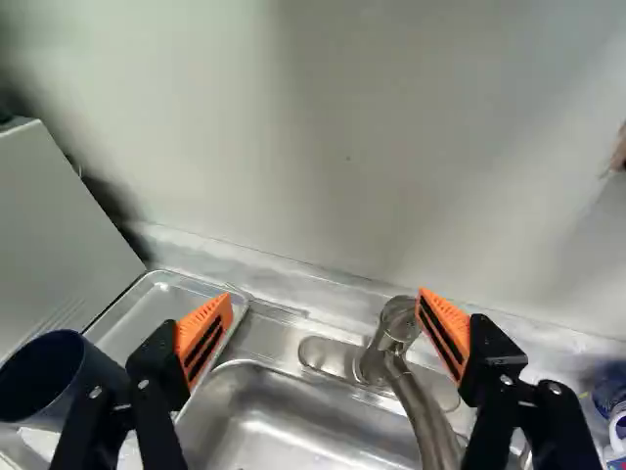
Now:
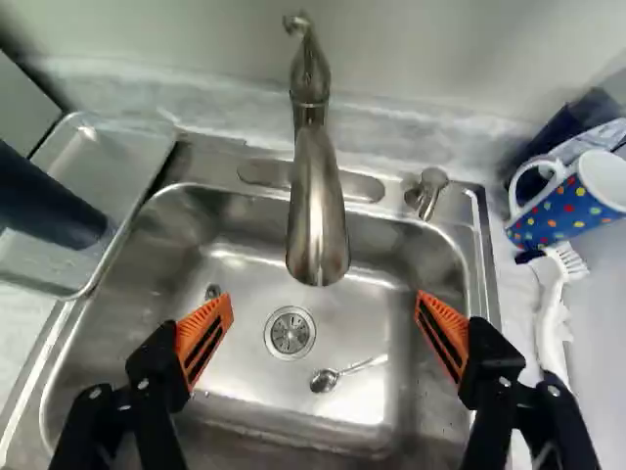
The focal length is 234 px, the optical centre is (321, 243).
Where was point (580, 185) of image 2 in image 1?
out of view
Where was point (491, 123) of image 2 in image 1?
[572, 342]
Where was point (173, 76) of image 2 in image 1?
[257, 260]
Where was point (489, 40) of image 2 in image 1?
[570, 282]
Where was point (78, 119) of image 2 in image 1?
[158, 276]
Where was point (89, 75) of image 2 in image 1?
[183, 246]
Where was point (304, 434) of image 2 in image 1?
out of view
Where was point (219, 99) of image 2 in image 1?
[293, 281]
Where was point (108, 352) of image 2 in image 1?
out of view
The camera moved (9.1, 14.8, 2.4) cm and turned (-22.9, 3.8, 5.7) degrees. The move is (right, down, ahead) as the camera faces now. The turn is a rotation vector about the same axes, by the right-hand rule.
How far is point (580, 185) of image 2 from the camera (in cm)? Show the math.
In image 1: out of view, so can't triangulate
Depth: about 26.3 cm
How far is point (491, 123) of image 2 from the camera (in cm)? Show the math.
In image 1: (572, 342)
Lens distortion: too large to triangulate
Depth: about 35.9 cm
